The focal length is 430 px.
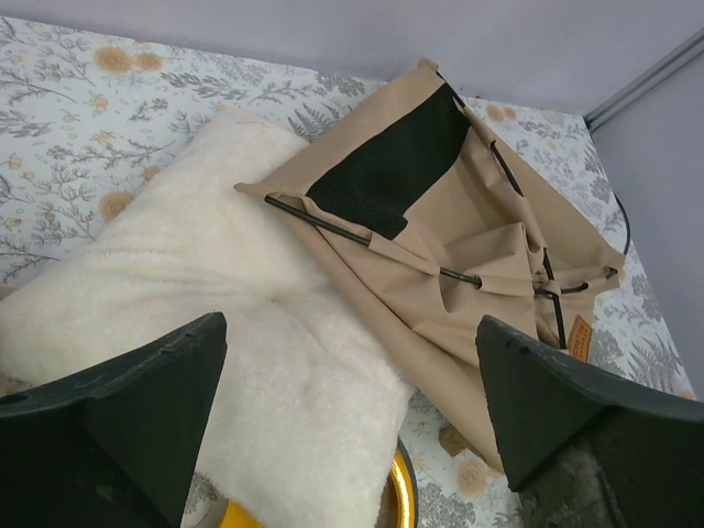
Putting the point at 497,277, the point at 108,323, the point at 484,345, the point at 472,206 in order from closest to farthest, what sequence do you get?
the point at 484,345 → the point at 108,323 → the point at 497,277 → the point at 472,206

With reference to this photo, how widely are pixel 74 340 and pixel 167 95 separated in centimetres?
35.9

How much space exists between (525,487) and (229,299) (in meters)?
0.299

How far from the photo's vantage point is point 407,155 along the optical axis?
521 millimetres

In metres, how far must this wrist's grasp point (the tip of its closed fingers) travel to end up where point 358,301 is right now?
0.238

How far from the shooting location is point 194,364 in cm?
12.0

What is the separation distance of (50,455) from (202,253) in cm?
32.2

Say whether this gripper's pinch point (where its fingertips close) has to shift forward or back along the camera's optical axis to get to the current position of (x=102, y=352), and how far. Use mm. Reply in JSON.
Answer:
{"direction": "forward", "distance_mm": 147}

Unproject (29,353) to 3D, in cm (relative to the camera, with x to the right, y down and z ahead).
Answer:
(-23.0, 6.1, 30.1)

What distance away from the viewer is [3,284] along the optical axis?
15.62 inches

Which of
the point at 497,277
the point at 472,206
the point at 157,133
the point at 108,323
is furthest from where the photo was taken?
the point at 472,206

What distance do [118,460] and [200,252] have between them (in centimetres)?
30.6

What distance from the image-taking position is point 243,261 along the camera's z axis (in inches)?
15.43

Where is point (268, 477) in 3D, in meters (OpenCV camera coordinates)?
(-0.059, 0.146, 0.297)

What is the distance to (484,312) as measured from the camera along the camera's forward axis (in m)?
0.417

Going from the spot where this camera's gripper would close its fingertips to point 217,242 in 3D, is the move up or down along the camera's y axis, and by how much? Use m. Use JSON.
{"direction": "up", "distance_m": 0.042}

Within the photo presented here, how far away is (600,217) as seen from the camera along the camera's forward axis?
79.4cm

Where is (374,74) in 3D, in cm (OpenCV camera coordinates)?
(3.4, -31.0, 68.4)

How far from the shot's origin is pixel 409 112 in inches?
22.02

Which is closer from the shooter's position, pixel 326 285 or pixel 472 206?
pixel 326 285

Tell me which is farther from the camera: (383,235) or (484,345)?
(383,235)

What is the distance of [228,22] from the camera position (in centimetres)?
54.9

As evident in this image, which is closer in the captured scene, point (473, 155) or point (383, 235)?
point (383, 235)

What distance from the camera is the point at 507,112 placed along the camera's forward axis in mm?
796

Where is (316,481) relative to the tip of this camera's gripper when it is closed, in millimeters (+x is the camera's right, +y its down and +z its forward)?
(-25, 133, 155)

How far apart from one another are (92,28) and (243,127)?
26.9cm

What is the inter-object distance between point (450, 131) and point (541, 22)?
24.4 cm
